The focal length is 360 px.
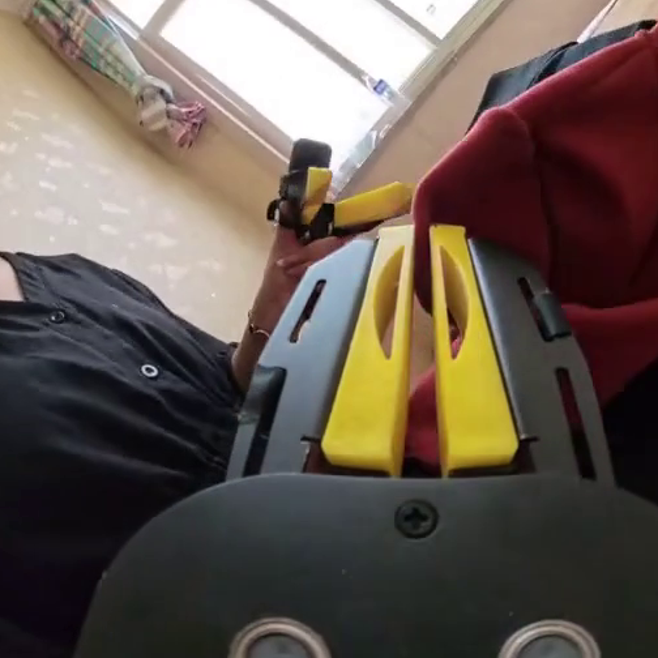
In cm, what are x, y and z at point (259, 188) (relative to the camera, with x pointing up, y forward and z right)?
(74.1, 190.4, -40.4)

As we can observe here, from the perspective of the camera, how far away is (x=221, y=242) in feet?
5.437

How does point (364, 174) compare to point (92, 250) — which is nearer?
point (92, 250)

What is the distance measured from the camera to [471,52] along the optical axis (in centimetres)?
133.8

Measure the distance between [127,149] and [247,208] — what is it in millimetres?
722

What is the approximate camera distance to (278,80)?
1757mm

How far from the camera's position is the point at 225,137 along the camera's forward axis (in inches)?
71.63

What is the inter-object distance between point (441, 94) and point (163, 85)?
151.1 cm

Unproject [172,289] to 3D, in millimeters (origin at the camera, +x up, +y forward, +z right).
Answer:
(111, 1199, -528)

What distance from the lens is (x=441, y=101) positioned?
4.851 ft

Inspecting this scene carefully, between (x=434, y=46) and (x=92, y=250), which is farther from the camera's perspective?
(x=434, y=46)

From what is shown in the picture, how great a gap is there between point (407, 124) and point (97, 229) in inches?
56.60

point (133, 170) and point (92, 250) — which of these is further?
point (133, 170)

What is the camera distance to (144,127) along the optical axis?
1739 mm

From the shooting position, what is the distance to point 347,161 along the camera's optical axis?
178.1cm

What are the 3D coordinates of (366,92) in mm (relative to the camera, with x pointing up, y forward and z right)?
(1258, 1681, 157)

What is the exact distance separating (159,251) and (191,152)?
944mm

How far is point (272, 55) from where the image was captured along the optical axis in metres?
1.704

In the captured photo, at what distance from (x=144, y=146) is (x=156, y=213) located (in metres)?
0.628

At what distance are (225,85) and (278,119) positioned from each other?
411 millimetres

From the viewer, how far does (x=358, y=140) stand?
70.32 inches
